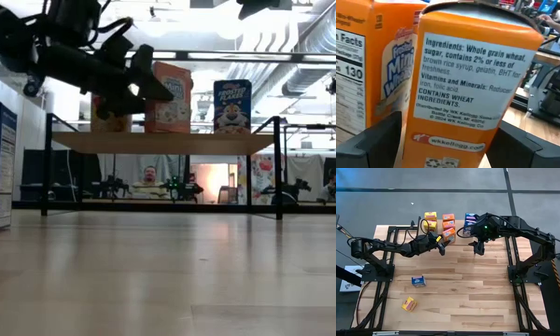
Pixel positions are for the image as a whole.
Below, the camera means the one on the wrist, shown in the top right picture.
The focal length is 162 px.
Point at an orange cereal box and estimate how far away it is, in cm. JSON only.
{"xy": [465, 90], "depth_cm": 6.0}
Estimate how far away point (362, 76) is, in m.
0.087
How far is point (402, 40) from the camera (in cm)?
10.4
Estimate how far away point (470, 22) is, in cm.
4.9
